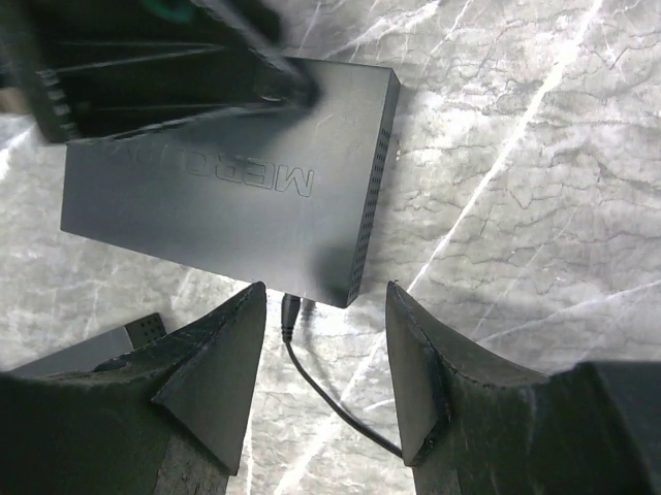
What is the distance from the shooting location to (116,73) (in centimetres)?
12.5

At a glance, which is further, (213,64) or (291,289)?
(291,289)

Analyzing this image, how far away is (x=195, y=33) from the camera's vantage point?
12.8 cm

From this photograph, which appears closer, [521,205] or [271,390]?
[521,205]

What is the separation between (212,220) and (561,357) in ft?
0.542

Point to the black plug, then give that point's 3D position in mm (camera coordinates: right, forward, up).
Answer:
(288, 312), at (-24, 197, -33)

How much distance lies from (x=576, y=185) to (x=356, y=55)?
4.33 inches

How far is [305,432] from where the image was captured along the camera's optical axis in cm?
21.3

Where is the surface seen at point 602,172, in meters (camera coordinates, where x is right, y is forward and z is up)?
(0.106, 0.161, 0.029)

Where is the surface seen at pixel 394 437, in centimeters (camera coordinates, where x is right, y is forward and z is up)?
(2.7, 19.9, -9.5)

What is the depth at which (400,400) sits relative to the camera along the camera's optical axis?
0.113 meters

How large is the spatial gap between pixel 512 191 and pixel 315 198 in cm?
8.4

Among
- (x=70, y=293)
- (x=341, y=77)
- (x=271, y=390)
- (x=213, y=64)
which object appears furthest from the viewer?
(x=70, y=293)

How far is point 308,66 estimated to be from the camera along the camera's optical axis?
0.165 m

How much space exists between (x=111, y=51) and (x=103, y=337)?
0.154m

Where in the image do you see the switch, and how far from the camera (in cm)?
(227, 206), 18.3 cm

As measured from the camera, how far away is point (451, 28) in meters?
0.171

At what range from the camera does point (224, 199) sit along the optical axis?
183 millimetres

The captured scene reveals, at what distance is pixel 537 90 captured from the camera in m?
0.165
